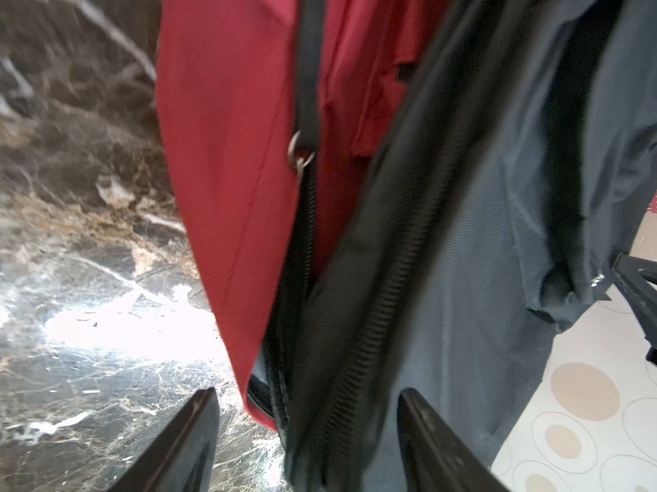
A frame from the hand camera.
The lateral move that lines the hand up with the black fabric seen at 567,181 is seventeen centimetres to the right.
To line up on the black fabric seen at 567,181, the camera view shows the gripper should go up.
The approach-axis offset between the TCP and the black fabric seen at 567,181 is eleven centimetres.
